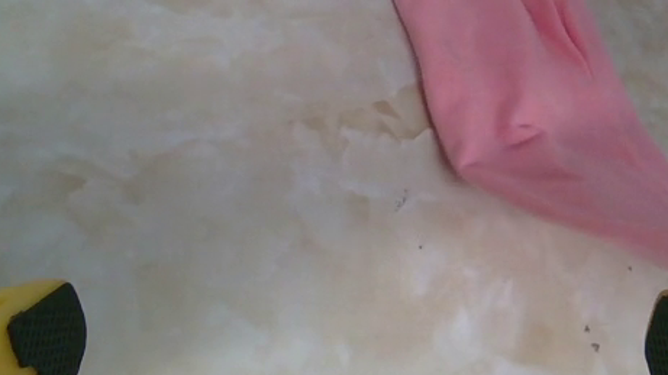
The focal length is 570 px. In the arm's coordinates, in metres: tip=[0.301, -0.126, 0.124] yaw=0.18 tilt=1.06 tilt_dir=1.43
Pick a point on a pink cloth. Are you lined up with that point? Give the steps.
Pink cloth: pixel (538, 126)
Where the gripper would land if lowered straight down: (188, 367)
Error right in the picture ~ 0.151 m
Error up in the picture ~ 0.117 m
Picture right, in the arm's axes = (cos(yaw), sin(yaw)) = (cos(0.18), sin(0.18)) = (0.984, 0.179)
Picture up, in the arm's axes = (-sin(yaw), cos(yaw)) = (-0.179, 0.984)
Move = error right * picture right + error up * picture up = 0.151 * (0.984, 0.179) + 0.117 * (-0.179, 0.984) = (0.128, 0.142) m
Goal = tip + move = (0.301, -0.126) + (0.128, 0.142) = (0.429, 0.016) m
Length of the move = sqrt(0.128**2 + 0.142**2) = 0.191 m
Lined up (within 0.02 m)? 0.191 >= 0.02, so no
